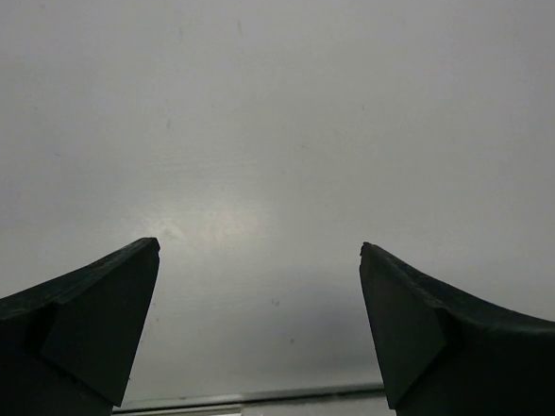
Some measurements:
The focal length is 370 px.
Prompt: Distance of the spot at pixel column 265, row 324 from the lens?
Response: 36.3 cm

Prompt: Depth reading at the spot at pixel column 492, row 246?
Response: 38.4 cm

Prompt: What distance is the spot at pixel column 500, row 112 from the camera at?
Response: 40.5 cm

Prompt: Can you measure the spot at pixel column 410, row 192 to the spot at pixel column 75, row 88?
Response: 36.9 cm

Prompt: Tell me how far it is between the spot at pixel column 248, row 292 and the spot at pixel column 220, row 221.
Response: 7.7 cm

